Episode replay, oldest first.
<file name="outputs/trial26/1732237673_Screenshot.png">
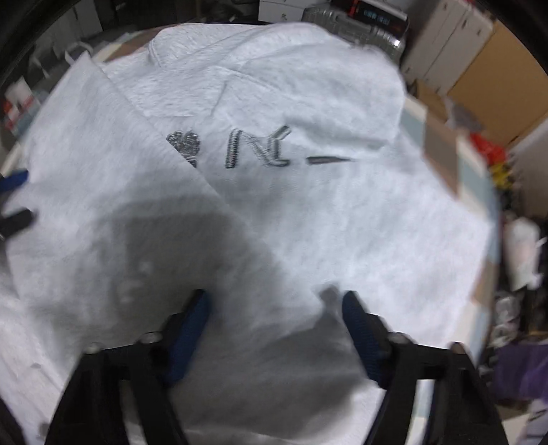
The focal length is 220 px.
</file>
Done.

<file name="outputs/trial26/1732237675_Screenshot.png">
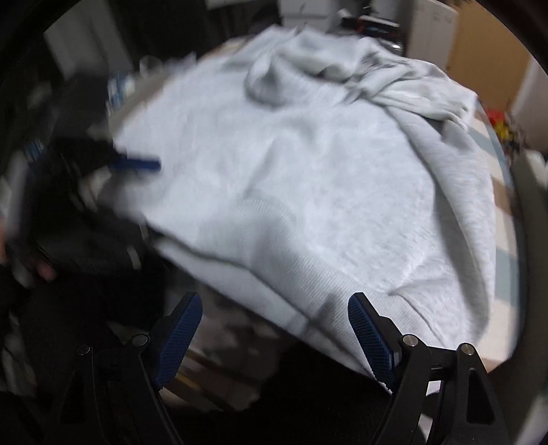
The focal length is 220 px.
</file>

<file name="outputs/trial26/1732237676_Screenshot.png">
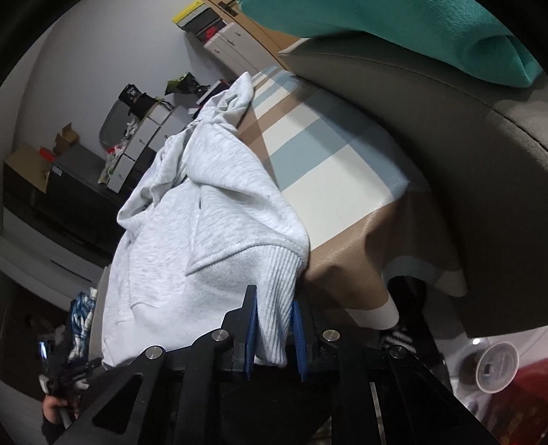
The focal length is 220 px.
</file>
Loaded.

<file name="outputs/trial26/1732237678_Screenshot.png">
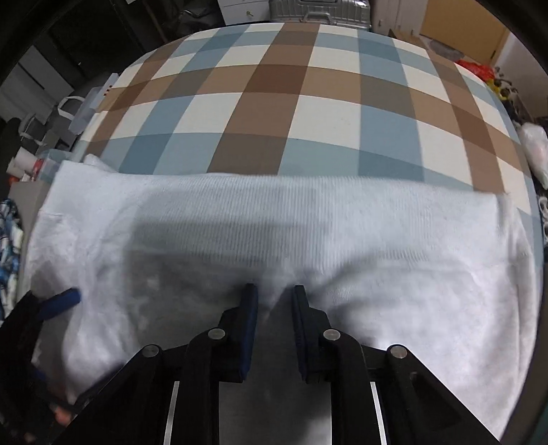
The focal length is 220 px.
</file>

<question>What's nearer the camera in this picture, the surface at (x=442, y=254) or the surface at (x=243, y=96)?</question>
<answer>the surface at (x=442, y=254)</answer>
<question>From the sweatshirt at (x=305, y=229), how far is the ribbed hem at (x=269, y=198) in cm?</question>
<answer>2.8 cm</answer>
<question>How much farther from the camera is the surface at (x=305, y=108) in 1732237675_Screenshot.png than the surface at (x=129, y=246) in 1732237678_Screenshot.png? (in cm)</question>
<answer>10.9 cm</answer>
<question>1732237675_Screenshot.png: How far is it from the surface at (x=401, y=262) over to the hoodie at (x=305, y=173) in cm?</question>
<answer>12.2 cm</answer>
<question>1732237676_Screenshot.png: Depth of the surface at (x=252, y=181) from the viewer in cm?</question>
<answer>16.4 cm</answer>
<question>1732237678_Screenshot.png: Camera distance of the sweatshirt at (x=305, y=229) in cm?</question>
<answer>11.6 cm</answer>
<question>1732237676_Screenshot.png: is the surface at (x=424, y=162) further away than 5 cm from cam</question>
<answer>yes</answer>
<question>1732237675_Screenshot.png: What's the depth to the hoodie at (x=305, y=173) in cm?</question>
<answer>20.1 cm</answer>
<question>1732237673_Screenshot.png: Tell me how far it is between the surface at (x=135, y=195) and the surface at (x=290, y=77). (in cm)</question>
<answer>12.7 cm</answer>
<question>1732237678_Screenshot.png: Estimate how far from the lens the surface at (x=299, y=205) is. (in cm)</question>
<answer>12.2 cm</answer>
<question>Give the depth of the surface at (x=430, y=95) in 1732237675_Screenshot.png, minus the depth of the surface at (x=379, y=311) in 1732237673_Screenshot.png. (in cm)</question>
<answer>15.7 cm</answer>
